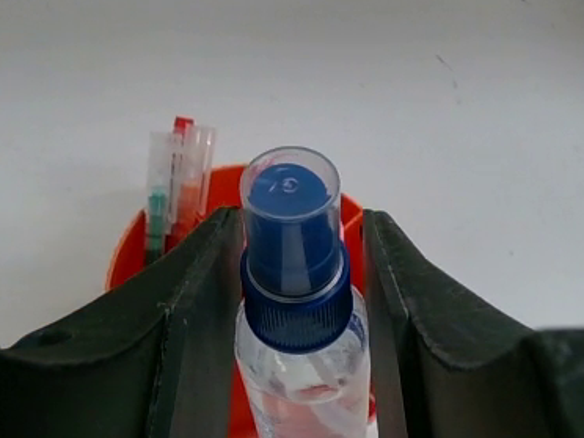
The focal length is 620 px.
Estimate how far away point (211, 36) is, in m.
0.515
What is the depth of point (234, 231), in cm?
13.5
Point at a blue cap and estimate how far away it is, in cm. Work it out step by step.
Position in the image: (295, 262)
Opposite edges: (245, 253), (340, 246)
Apparent size = √((340 − 245)² + (253 − 246)²) = 95 px
Real size ≈ 1.7 cm
Depth = focal length × real size ÷ apparent size = 620 × 1.7 ÷ 95 = 11.1 cm
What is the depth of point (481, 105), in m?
0.556
